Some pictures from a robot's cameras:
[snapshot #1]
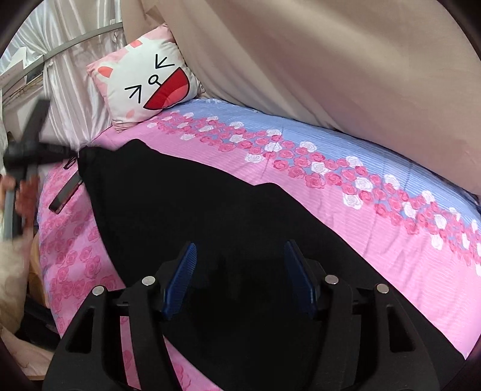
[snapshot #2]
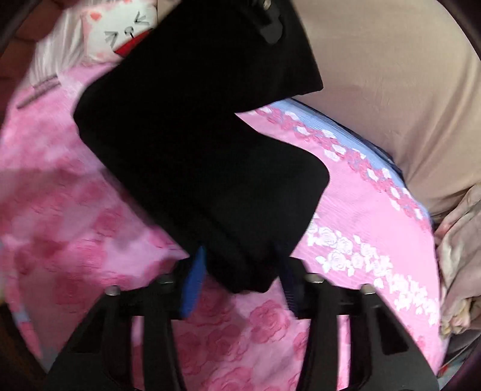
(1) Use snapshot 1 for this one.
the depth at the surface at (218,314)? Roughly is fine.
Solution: 15 centimeters.
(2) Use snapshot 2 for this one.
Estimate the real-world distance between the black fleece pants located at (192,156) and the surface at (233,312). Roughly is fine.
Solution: 13 centimeters.
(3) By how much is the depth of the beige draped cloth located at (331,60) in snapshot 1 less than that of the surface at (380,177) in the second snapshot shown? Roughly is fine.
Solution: 13 centimeters.
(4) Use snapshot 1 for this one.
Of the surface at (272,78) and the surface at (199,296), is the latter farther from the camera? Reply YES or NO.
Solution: NO.
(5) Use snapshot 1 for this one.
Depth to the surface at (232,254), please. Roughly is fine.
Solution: 19 centimeters.
